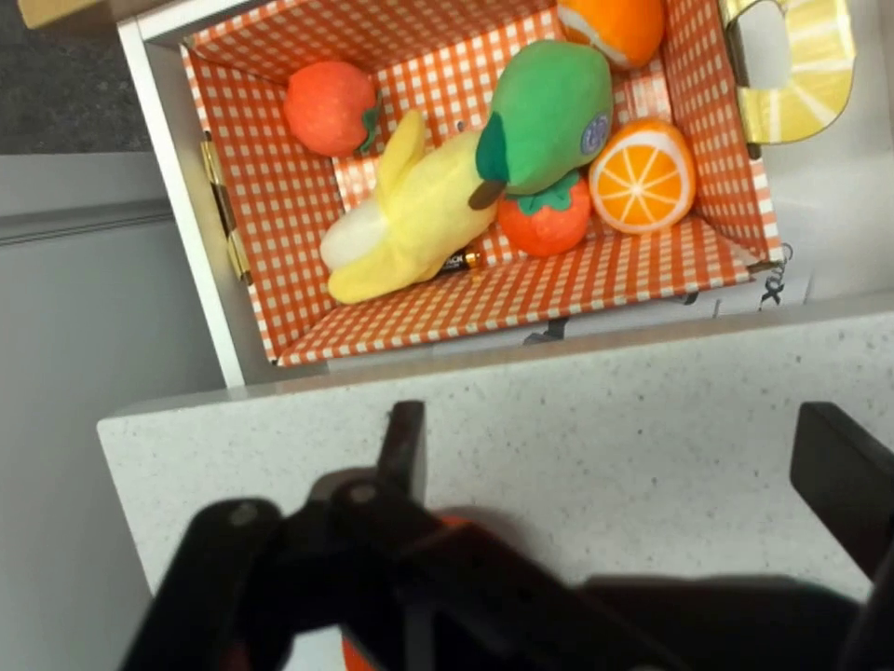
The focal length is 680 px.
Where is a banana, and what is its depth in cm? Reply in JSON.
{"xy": [415, 220], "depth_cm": 38.5}
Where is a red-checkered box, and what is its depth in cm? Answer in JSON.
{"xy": [267, 234], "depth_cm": 39.4}
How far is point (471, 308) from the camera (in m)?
0.364
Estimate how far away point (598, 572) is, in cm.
29.2
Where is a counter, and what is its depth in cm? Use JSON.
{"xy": [640, 373], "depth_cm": 26.5}
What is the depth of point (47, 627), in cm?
39.6
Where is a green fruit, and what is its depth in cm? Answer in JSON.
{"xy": [550, 113], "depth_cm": 33.6}
